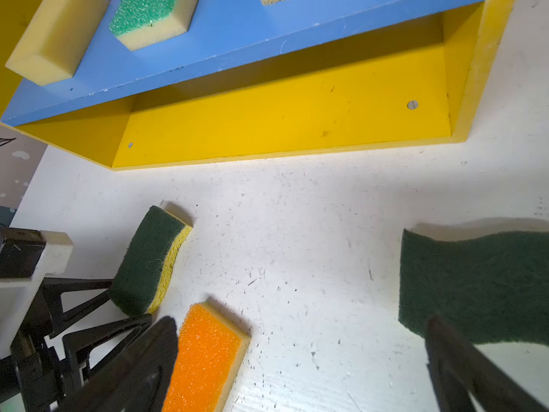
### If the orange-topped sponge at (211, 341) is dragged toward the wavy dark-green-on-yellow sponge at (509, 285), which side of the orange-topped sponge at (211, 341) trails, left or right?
Left

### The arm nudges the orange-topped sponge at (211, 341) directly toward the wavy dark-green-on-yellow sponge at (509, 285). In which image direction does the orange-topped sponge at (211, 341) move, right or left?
Right

